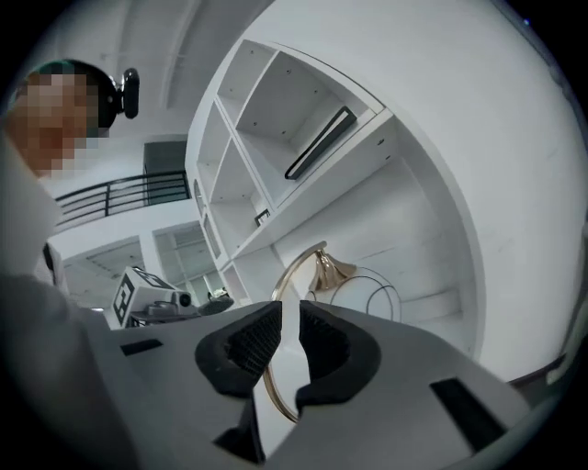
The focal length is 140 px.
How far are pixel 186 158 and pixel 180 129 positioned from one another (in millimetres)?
1831

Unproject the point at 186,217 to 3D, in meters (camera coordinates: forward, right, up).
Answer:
(2.028, -1.839, 0.286)

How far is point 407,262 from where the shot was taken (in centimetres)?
35.5

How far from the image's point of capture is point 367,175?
369 mm

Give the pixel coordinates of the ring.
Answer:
(292, 275)

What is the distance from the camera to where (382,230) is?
392mm

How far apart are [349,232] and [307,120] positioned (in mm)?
458

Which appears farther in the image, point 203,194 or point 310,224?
point 203,194

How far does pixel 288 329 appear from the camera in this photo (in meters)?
0.633

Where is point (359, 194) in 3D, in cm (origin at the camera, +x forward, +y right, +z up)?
(41.4, 21.5, 12.8)

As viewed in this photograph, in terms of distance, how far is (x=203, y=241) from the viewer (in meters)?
3.128

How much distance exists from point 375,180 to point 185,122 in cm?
492.4

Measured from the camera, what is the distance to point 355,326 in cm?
6.3

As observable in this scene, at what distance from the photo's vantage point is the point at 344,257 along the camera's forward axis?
512 mm

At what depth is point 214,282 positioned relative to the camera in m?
3.774

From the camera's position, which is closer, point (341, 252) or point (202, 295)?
point (341, 252)

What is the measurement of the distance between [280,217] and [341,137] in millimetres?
223

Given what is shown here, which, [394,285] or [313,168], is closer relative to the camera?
[313,168]
